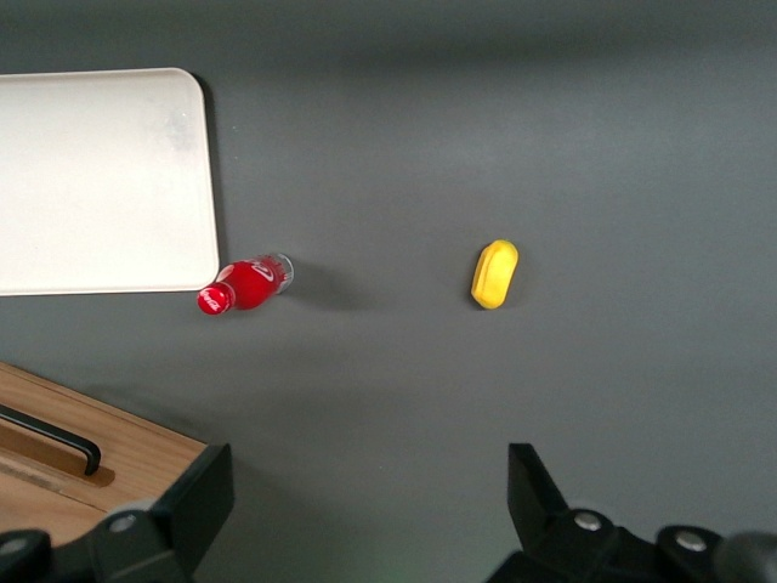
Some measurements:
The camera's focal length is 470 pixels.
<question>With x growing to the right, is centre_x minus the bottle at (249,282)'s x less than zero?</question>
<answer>No</answer>
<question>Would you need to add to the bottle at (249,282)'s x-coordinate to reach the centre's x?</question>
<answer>Yes</answer>
